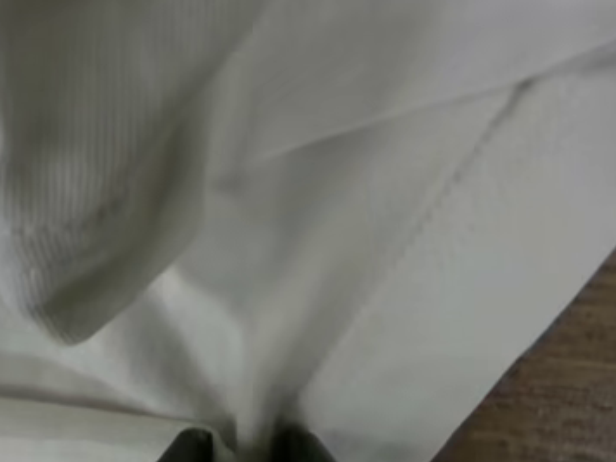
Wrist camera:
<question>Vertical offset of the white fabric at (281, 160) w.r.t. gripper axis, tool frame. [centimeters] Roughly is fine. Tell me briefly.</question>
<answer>Should be 5cm up.</answer>
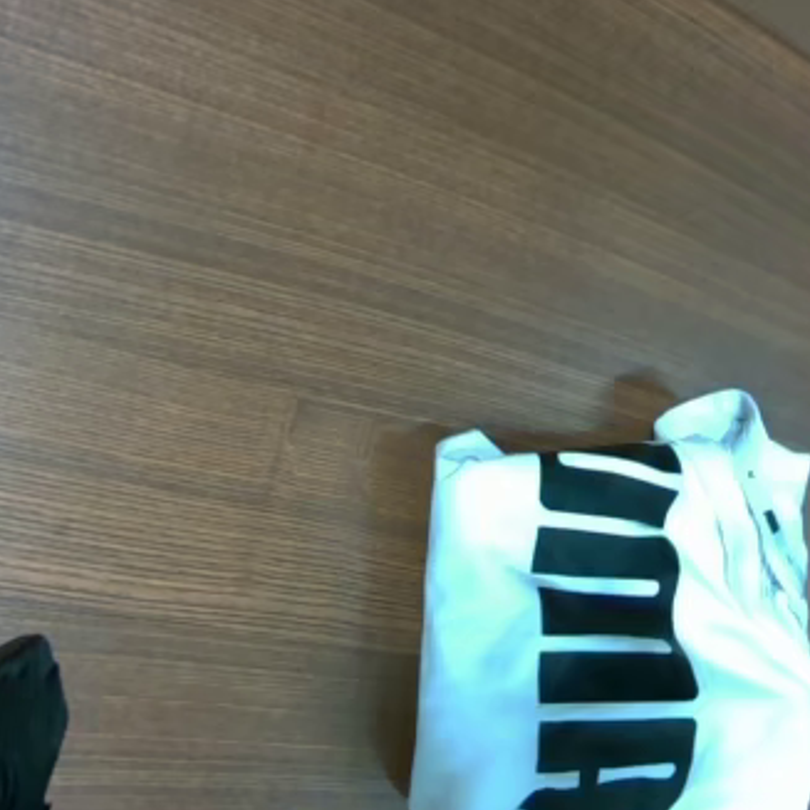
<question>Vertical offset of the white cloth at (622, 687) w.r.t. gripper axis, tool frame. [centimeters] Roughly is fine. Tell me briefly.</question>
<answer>Should be 20cm down.</answer>
